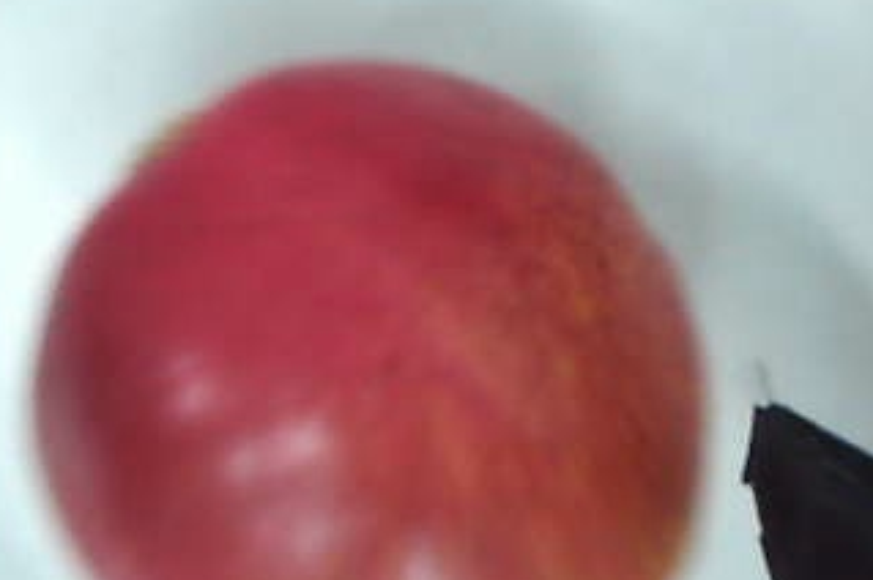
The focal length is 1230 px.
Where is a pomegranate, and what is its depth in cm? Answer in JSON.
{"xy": [368, 370], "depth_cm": 12.0}
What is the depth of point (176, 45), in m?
0.186
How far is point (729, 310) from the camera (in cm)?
17.6
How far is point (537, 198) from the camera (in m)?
0.132
